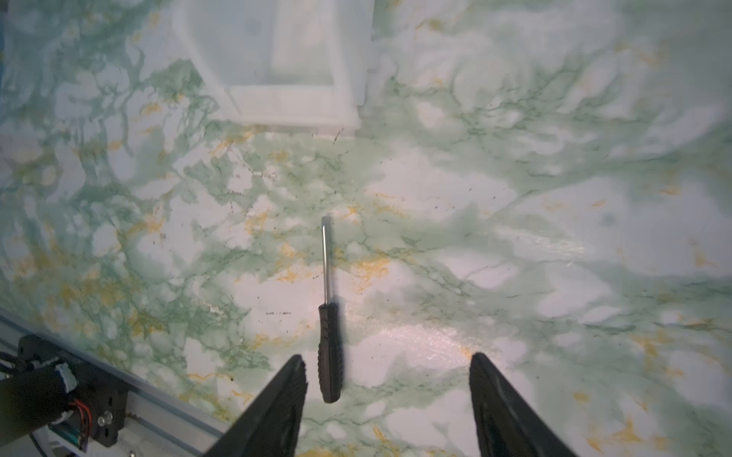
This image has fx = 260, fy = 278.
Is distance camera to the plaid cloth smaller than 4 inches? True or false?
not found

Not the pixel distance, the real one: how far is the screwdriver seen at (328, 320) from the surface at (259, 235)? Report lengths in inches. A rough figure will do. Just the number.
4

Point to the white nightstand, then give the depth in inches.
no white nightstand in this image

Next, the distance between the bin seen at (292, 101) and the surface at (188, 15). Report lengths in inches. A rough figure will do. Just the number.
3

Locate the table and estimate the distance from the camera (inches).
(515, 237), 7 inches

